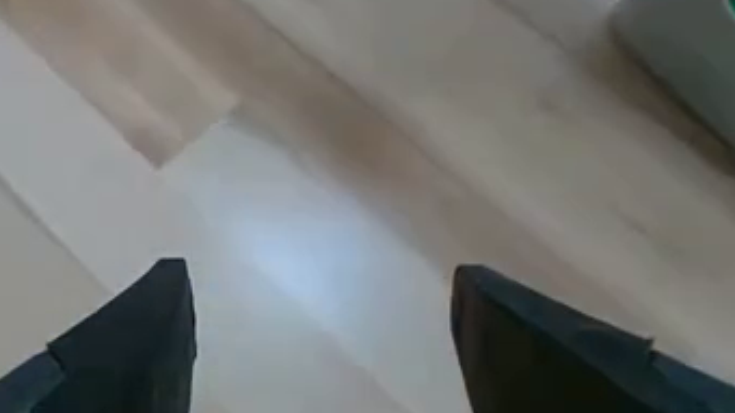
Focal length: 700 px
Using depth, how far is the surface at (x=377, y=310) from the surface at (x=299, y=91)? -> 9.1 centimetres
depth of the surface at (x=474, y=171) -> 27.5 centimetres
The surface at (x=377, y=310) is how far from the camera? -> 25.0 centimetres
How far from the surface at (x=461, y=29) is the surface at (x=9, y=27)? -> 18.9 centimetres
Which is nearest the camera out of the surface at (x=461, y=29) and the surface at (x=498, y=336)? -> The surface at (x=498, y=336)
